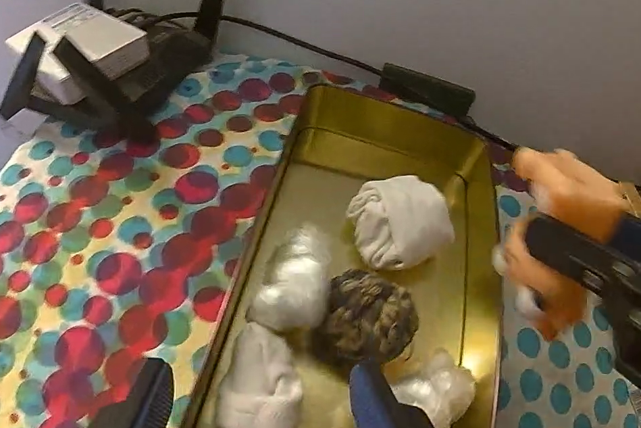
More than 1.5 in wide: is that true of the dark knitted ball? (yes/no)
Answer:
yes
What distance separates the dark knitted ball from the camera? Reply in plain English.
Answer:
In camera coordinates, the dark knitted ball has a depth of 8.2 in.
How far back from the lens is the orange toy? Reply in plain English.
Answer:
From the lens, the orange toy is about 4.7 in away.
